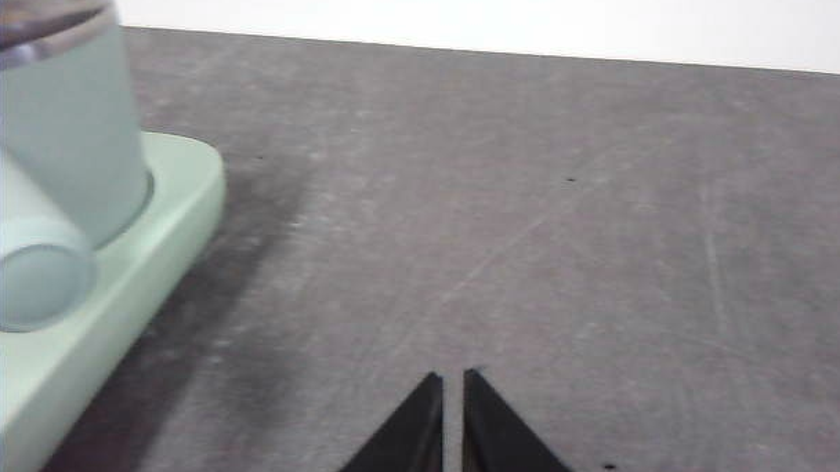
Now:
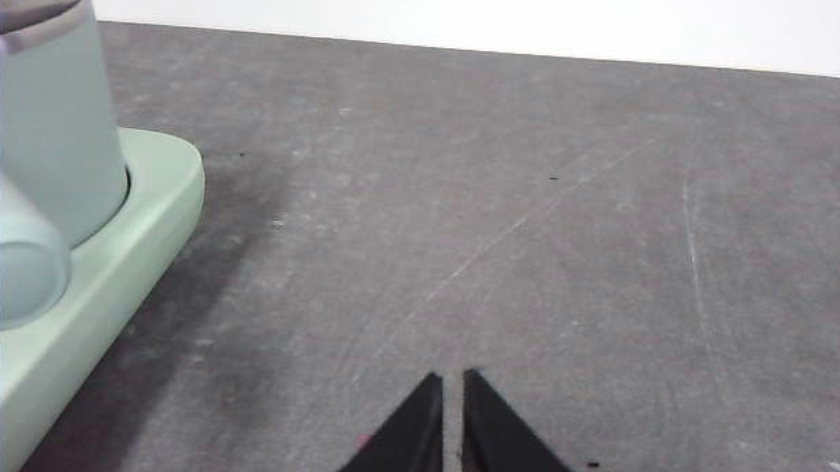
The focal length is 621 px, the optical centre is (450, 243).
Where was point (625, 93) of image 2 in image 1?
[642, 93]
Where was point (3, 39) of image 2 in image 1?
[30, 46]
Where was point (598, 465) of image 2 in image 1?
[615, 467]
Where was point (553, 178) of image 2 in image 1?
[570, 179]
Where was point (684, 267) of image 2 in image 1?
[702, 268]
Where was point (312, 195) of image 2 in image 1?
[330, 197]
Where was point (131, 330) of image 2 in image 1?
[152, 331]
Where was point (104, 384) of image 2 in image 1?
[125, 384]
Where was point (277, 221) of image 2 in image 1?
[294, 223]
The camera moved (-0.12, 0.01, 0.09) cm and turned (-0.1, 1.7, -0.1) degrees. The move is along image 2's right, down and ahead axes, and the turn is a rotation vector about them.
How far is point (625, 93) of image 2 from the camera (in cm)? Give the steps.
Match in image 1: (642, 93)
Lens distortion: small
Without the rotation = (642, 93) rotated by (0.1, -1.7, 0.1) degrees = (622, 93)
Shift in x = 622 - 625 = -3 px, too small to triangulate
Depth ≈ 60.5 cm
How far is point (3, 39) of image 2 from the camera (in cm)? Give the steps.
Match in image 1: (30, 46)
Lens distortion: small
Without the rotation = (30, 46) rotated by (0.1, -1.7, 0.1) degrees = (3, 40)
Shift in y = 40 - 39 = 1 px, too small to triangulate
Depth ≈ 20.5 cm
